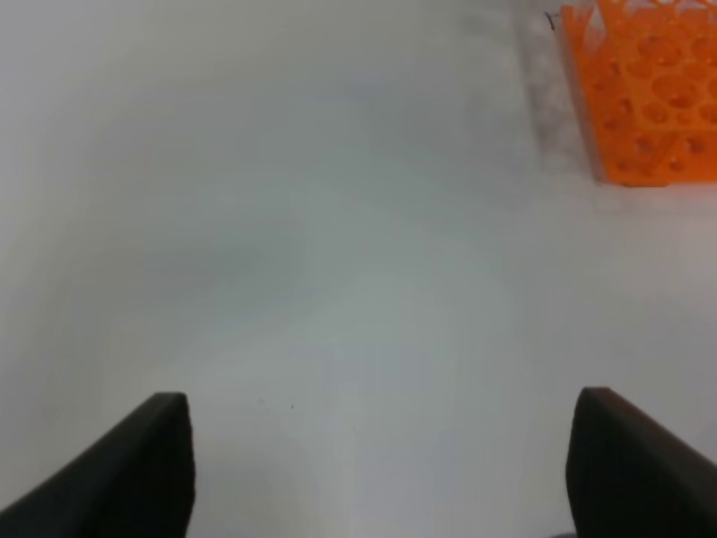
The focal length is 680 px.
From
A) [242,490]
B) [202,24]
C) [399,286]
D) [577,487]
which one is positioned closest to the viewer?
[577,487]

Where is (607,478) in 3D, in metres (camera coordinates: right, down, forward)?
(0.038, 0.032, 0.107)

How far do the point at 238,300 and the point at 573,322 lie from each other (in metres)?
0.178

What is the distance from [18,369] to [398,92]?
0.273m

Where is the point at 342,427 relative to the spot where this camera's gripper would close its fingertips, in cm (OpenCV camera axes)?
(-1.4, 4.4, 20.1)

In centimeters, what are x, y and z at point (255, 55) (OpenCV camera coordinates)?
(-7.1, -14.2, 44.7)

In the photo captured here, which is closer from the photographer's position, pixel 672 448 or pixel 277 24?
pixel 672 448

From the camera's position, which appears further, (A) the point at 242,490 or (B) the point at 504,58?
(B) the point at 504,58

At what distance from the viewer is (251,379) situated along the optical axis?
334 mm

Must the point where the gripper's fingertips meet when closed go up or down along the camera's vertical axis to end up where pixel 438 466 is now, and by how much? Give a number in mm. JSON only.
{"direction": "down", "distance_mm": 61}

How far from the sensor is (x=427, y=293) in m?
0.367

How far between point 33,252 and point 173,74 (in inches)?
5.74

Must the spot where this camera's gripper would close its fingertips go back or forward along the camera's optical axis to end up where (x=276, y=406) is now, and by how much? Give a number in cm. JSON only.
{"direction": "forward", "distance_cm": 20.4}

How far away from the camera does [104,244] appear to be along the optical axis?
0.365 m

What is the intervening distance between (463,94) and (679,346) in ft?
0.667

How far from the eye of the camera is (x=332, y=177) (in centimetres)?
40.2

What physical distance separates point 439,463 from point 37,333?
8.09 inches

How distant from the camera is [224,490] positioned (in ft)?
1.004

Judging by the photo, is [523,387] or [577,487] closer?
[577,487]

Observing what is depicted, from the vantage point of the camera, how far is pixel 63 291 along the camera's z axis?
349 mm

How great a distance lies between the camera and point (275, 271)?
0.366 m

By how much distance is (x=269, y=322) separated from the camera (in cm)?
35.0

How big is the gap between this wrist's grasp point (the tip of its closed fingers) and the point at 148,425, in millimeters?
42

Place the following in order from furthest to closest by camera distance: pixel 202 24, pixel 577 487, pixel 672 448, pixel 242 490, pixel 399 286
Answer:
pixel 202 24 > pixel 399 286 > pixel 242 490 > pixel 577 487 > pixel 672 448

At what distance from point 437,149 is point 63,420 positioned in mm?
255

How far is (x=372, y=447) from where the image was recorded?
321 mm

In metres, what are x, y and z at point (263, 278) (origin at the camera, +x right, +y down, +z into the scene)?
(-0.054, 0.003, 0.363)
